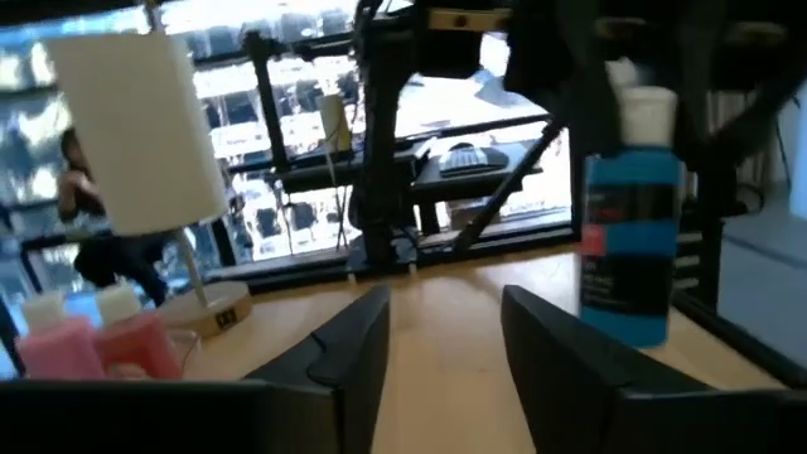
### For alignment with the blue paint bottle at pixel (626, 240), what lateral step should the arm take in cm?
Just about 8.3 cm right.

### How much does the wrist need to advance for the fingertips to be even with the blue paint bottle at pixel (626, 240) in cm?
About 6.6 cm, forward only.

